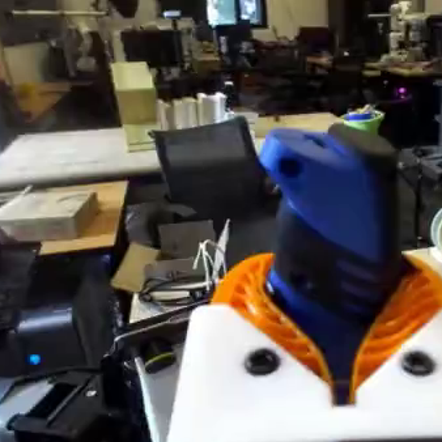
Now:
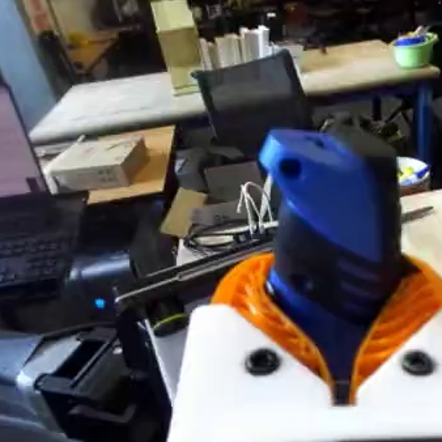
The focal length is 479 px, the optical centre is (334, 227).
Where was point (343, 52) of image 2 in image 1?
[295, 122]
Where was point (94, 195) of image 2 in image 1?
[46, 246]
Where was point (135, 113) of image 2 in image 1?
[86, 166]
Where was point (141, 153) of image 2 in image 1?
[93, 207]
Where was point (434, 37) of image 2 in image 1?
[381, 114]
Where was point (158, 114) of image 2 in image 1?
[111, 169]
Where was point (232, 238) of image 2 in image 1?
[188, 294]
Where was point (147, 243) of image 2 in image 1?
[89, 299]
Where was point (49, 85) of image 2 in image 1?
out of view
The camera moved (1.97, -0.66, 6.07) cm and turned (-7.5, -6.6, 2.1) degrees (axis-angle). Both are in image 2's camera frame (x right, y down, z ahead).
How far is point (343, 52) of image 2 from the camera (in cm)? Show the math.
Match in image 1: (295, 122)
Lens distortion: small
Without the rotation = (295, 122) rotated by (7.5, 6.6, -2.1) degrees = (345, 55)
Shift in y = 55 - 52 = 3 px, too small to triangulate
Depth by eye ≈ 268.6 cm
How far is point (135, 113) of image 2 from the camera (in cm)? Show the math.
Match in image 1: (86, 166)
Lens distortion: small
Without the rotation = (86, 166) rotated by (7.5, 6.6, -2.1) degrees = (144, 114)
Shift in x = 144 - 135 = 9 px, too small to triangulate
Depth by eye ≈ 211.3 cm
